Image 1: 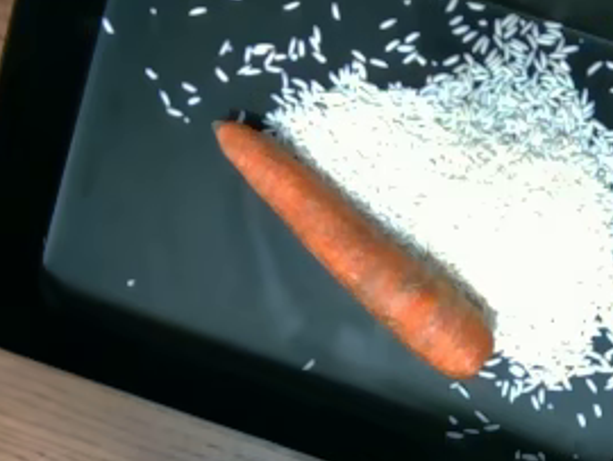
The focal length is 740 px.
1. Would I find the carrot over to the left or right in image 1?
right
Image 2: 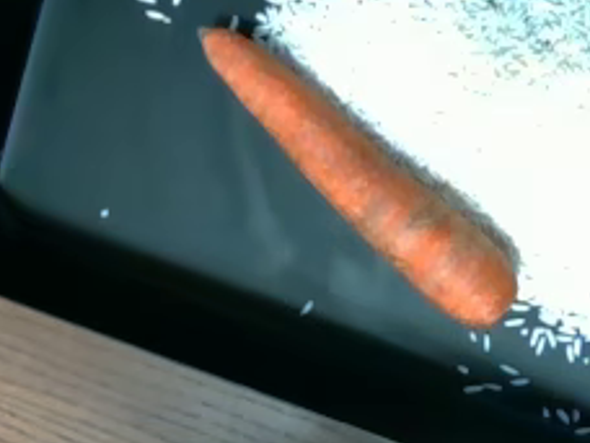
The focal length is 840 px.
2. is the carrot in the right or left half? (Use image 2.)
right
